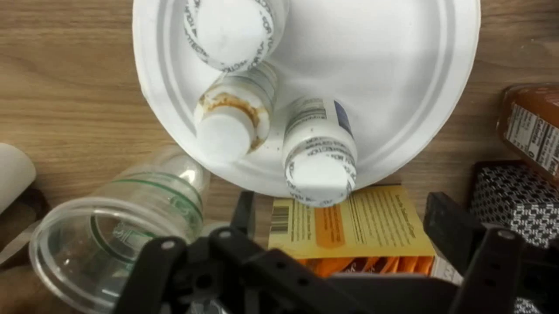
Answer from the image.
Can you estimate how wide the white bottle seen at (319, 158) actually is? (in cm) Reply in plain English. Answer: It measures about 4.3 centimetres.
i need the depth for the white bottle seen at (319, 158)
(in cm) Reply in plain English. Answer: I'd estimate 16.9 centimetres.
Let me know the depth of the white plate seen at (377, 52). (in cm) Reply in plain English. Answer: 22.0 centimetres from the camera.
